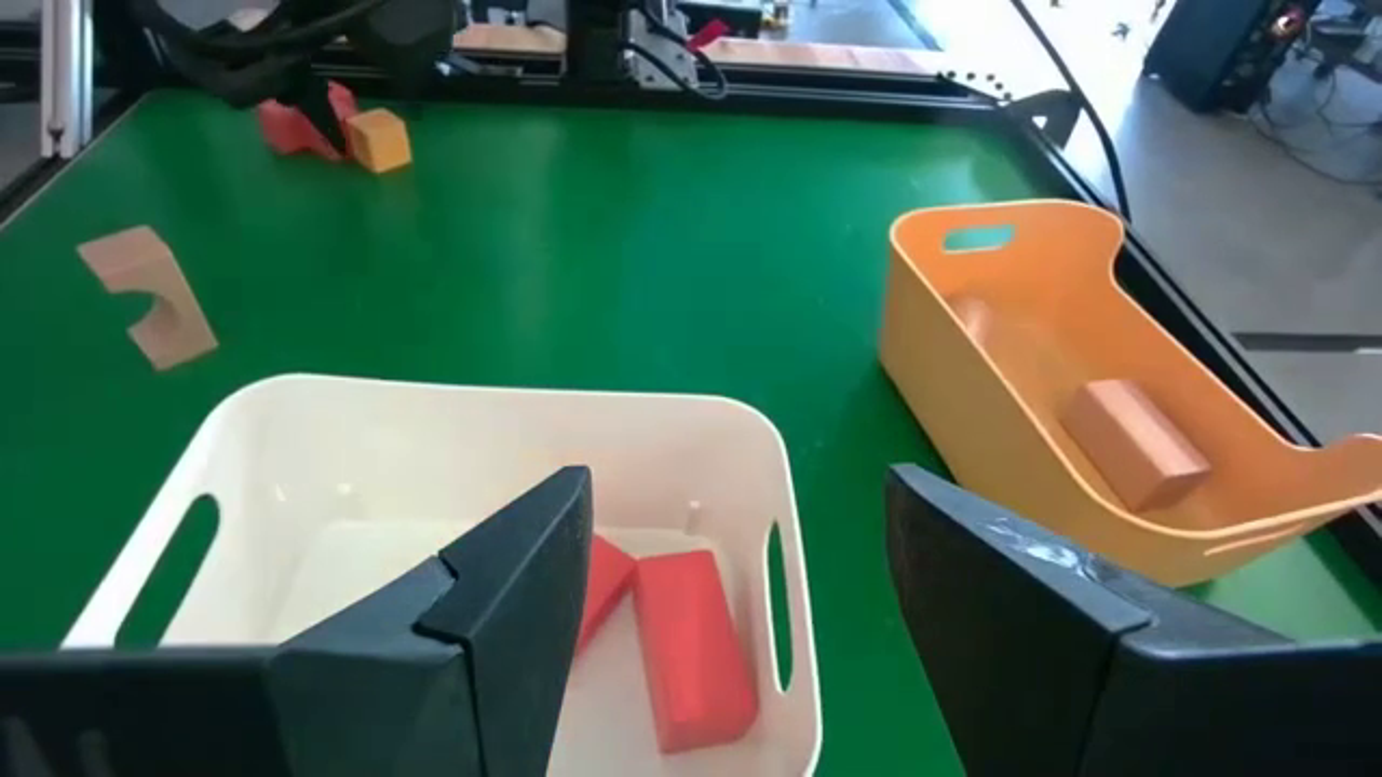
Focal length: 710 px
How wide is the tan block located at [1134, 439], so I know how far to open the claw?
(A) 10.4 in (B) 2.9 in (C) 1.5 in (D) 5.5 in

(C)

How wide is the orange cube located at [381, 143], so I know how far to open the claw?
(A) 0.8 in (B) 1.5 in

(B)

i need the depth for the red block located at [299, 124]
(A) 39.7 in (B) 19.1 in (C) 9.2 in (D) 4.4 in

(B)

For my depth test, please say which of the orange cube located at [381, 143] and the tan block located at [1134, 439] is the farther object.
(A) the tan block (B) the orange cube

(B)

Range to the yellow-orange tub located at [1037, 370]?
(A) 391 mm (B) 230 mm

(A)

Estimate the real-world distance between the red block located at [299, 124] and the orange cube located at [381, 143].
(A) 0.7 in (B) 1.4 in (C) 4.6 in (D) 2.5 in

(D)

